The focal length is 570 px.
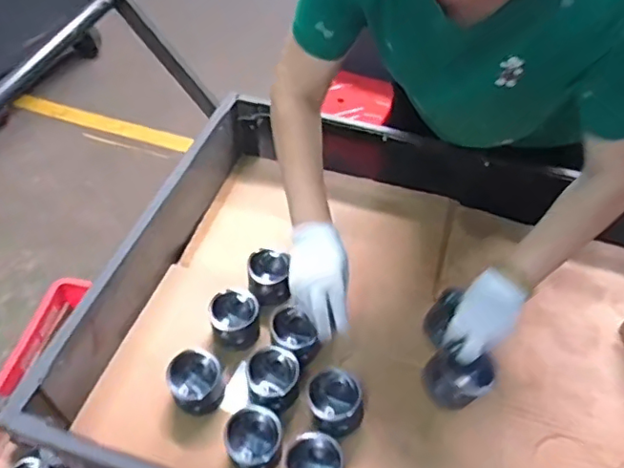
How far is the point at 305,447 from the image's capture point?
85.5 cm

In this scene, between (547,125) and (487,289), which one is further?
(547,125)

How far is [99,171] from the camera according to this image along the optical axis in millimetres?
2004

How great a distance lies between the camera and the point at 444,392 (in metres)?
0.816

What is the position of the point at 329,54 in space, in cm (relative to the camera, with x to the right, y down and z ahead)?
(2.6, -26.4, 84.0)

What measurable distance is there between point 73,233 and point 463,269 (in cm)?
127.0

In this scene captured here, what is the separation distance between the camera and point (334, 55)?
0.844 metres

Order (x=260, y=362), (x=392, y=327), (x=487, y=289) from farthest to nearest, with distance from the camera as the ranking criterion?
1. (x=392, y=327)
2. (x=260, y=362)
3. (x=487, y=289)

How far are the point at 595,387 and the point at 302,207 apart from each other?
59.2 cm

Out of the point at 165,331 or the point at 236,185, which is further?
the point at 236,185

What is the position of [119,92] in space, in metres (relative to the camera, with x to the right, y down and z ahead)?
(-0.821, -0.605, 2.435)

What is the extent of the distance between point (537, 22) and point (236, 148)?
0.721 m

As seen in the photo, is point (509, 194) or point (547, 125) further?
point (509, 194)

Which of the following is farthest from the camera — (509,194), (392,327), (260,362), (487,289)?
(509,194)

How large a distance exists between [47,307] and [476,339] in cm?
113.8

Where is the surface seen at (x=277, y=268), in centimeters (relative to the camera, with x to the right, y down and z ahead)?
(-6.5, 6.5, 106.4)

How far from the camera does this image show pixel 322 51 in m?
0.837

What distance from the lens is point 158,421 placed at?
0.909 metres

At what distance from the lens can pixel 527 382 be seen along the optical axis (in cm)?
97.5

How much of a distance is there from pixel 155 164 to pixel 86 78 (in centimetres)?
67.4

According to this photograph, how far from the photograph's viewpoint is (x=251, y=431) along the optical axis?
88.3 centimetres

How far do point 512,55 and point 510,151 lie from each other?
15.52 inches

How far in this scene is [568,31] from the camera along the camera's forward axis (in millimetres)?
675
